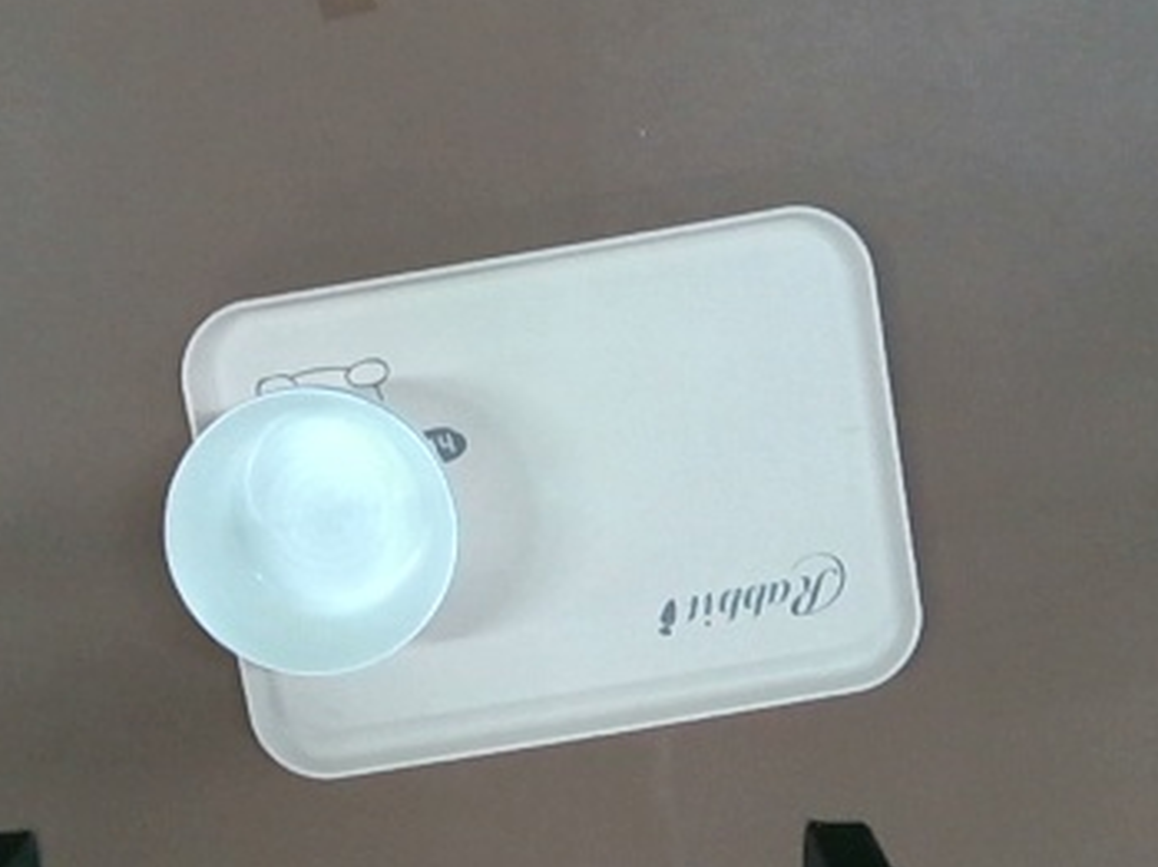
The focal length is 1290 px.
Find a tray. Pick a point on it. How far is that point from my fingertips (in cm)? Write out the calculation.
Where the fingertips would meet: pixel (429, 850), depth ≈ 16.4 cm
Tray: pixel (656, 418), depth ≈ 57.1 cm
Forward = object depth - fingertip depth = 57.1 - 16.4 = 40.7 cm
Right of the fingertips ≈ 7.5 cm
Down from the fingertips ≈ -3.9 cm
Straight-line distance = √(forward² + right² + down²) = √(40.7² + 7.5² + (-3.9)²) = 41.6 cm
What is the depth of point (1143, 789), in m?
0.590
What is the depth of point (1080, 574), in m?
0.580
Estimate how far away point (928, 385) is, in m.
0.571
